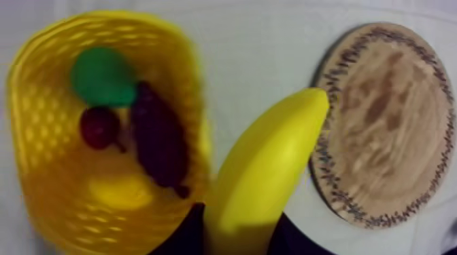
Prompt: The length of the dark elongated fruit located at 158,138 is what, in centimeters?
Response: Probably 11.3 cm.

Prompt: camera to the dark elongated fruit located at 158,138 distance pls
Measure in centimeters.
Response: Close to 25.6 cm.

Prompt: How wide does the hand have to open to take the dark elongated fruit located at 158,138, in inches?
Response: 2.0 in wide.

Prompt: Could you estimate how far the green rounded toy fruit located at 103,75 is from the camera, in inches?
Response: 9.5 in.

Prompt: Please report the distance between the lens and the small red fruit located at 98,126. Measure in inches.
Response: Somewhere near 10.4 in.

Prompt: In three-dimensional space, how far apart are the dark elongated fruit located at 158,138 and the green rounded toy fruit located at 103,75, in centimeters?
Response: Somewhere around 8.7 cm.

